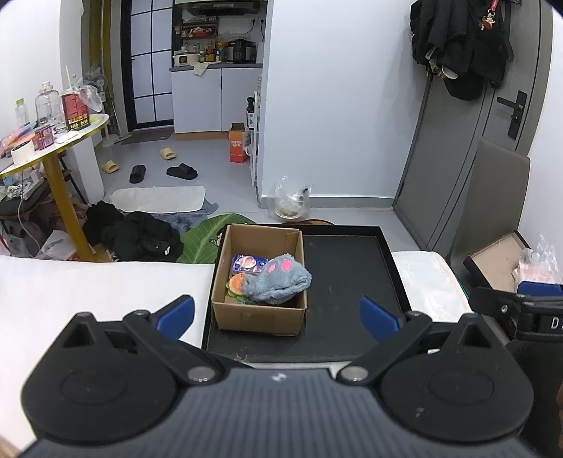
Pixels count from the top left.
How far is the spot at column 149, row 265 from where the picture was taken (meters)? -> 0.567
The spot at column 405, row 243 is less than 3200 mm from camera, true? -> yes
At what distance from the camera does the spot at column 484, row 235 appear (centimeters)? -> 66.7
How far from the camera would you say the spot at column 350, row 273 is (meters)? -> 0.588
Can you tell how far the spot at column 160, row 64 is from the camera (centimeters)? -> 225.5
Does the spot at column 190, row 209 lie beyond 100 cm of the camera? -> yes
